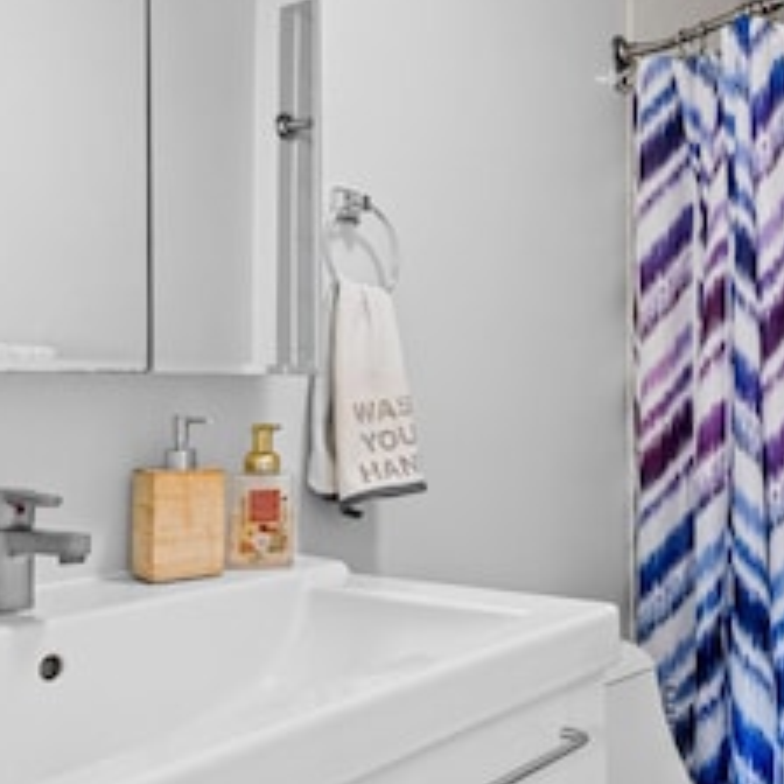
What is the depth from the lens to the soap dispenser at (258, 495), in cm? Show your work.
Opposite edges: (261, 422), (261, 568)
Actual size across the line of sight ≈ 19.0 cm
Size in the image = 568 - 422 = 146 px
Focal length ≈ 1100 px
Distance from the camera = focal length × actual size / size in the image = 1100 × 19.0 / 146 = 143.2 cm
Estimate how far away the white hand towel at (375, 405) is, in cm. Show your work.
Opposite edges: (366, 281), (366, 502)
Actual size across the line of sight ≈ 31.4 cm
Size in the image = 502 - 281 = 221 px
Distance from the camera = focal length × actual size / size in the image = 1100 × 31.4 / 221 = 156.3 cm
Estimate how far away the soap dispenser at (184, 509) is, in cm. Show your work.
Opposite edges: (181, 413), (180, 583)
Actual size across the line of sight ≈ 20.4 cm
Size in the image = √((181 - 180)² + (583 - 413)²) = 170 px
Distance from the camera = focal length × actual size / size in the image = 1100 × 20.4 / 170 = 132.0 cm
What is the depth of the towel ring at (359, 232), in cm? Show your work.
Opposite edges: (337, 186), (392, 292)
Actual size across the line of sight ≈ 17.8 cm
Size in the image = √((392 - 337)² + (292 - 186)²) = 119 px
Distance from the camera = focal length × actual size / size in the image = 1100 × 17.8 / 119 = 164.5 cm
